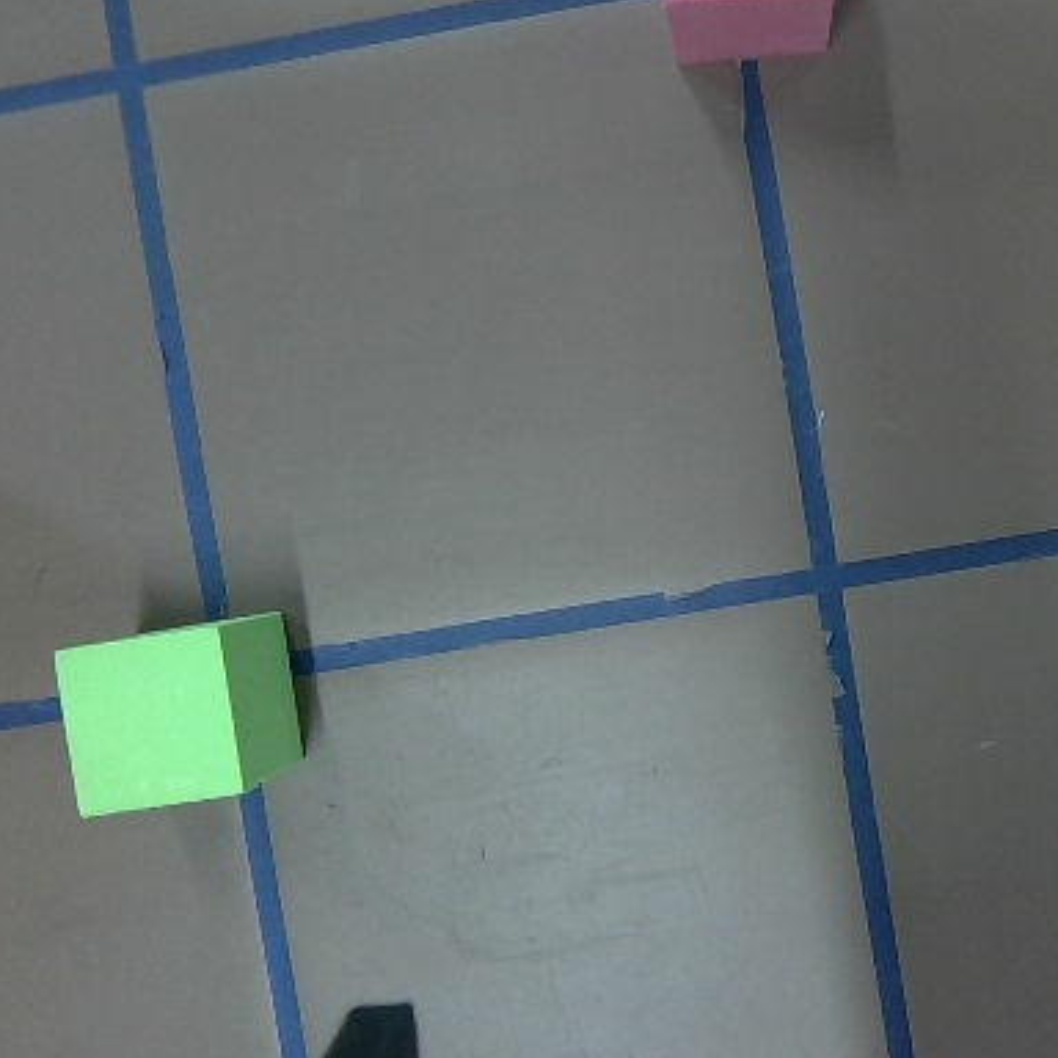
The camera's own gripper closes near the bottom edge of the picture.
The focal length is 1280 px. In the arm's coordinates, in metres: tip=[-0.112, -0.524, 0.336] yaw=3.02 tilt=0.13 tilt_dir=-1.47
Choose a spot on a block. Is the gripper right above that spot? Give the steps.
Block: at (177, 714)
Where the gripper would land: (768, 722)
Error right in the image ≈ -0.207 m
Error up in the image ≈ 0.013 m
Image right, in the arm's axes = (cos(yaw), sin(yaw)) = (cos(3.02), sin(3.02)) = (-0.993, 0.121)
Image up, in the arm's axes = (-sin(yaw), cos(yaw)) = (-0.121, -0.993)
Move = error right * image right + error up * image up = -0.207 * (-0.993, 0.121) + 0.013 * (-0.121, -0.993) = (0.204, -0.038) m
Target = tip + move = (-0.112, -0.524) + (0.204, -0.038) = (0.092, -0.562) m
Length of the move = sqrt(0.204^2 + (-0.038)^2) = 0.208 m
Lined up (within 0.02 m)? 0.208 >= 0.02, so no
